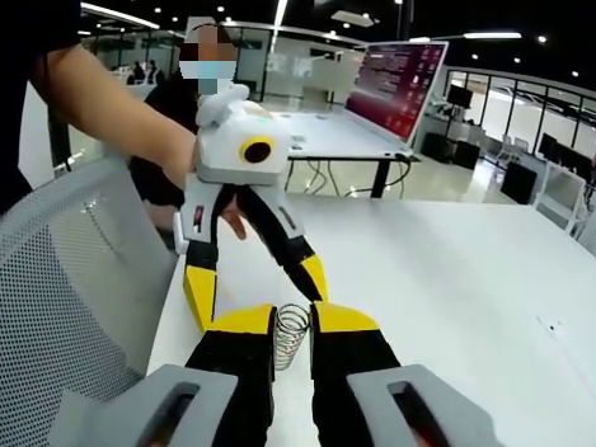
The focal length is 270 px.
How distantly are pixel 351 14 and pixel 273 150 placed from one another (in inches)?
216.59

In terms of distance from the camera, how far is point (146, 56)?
4.249 meters

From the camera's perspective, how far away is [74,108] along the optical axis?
0.212 m

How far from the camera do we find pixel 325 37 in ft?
15.621

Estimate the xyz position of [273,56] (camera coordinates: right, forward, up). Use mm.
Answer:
(-480, 4884, 3489)

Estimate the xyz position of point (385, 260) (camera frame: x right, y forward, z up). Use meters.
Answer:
(0.147, 0.436, -0.065)

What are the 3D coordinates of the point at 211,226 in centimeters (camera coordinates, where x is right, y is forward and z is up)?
(-6.7, 20.4, -0.3)

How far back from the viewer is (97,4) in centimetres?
296.2

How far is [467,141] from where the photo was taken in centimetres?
446.5

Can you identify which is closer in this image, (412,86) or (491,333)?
(491,333)

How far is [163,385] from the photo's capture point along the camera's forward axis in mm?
54

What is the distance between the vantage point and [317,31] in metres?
4.716

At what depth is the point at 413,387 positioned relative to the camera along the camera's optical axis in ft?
0.180

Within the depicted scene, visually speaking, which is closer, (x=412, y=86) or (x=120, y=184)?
(x=120, y=184)

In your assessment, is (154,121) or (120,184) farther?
(120,184)

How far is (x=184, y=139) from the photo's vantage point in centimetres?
24.7

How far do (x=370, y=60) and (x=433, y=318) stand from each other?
0.652m

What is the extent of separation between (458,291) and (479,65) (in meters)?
6.676

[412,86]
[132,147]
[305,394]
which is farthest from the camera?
[412,86]

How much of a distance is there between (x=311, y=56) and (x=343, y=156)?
5558mm

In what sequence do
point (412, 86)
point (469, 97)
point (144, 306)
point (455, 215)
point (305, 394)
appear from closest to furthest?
point (305, 394), point (144, 306), point (412, 86), point (455, 215), point (469, 97)

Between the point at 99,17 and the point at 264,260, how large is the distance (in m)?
6.964

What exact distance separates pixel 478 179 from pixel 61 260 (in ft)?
17.195
